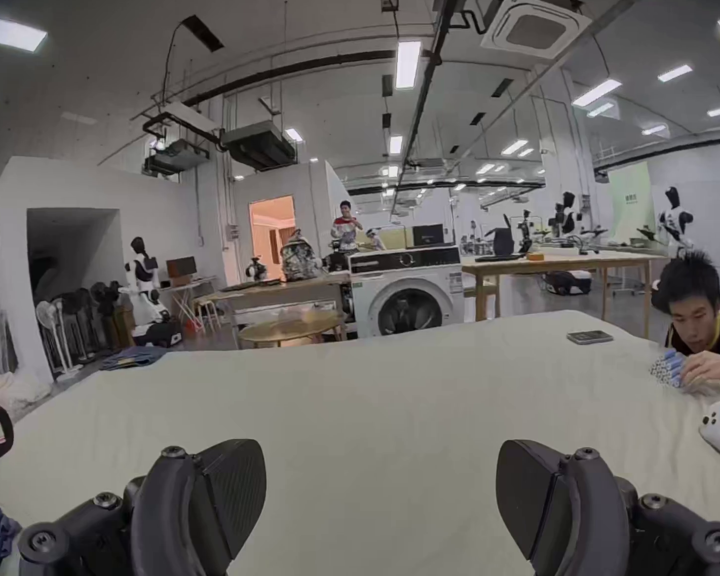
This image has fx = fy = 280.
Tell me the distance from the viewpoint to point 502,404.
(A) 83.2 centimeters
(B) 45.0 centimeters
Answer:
(B)
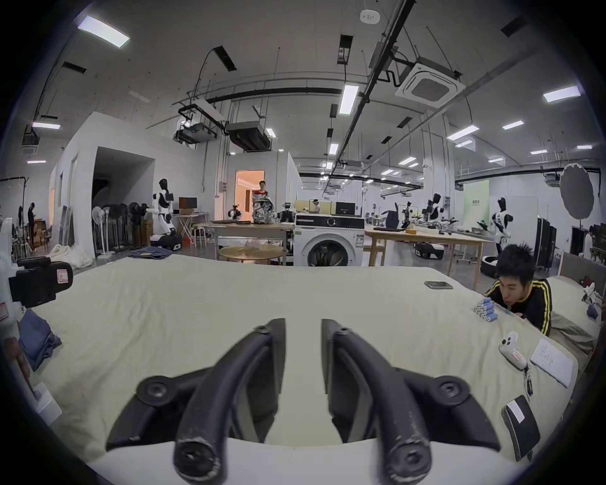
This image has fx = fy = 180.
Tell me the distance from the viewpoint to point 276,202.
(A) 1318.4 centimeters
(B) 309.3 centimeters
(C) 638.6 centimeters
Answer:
(C)
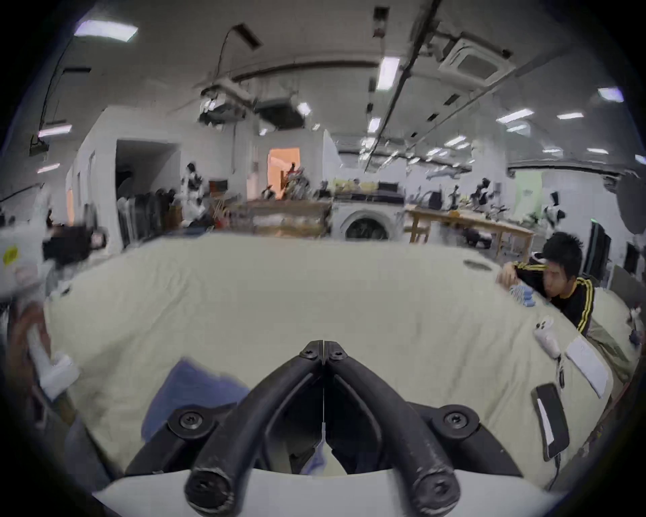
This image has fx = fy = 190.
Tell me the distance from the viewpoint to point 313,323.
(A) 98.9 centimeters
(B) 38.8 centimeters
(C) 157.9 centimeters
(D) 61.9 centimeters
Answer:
(B)
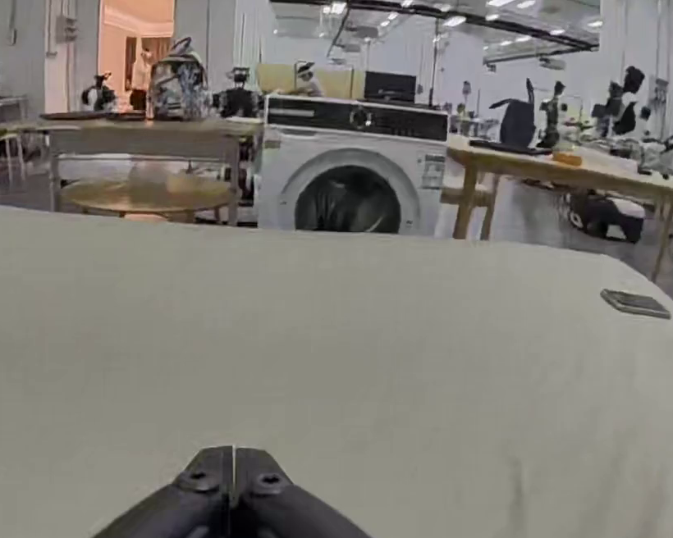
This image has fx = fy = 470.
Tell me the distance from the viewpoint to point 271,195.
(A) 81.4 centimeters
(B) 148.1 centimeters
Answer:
(B)
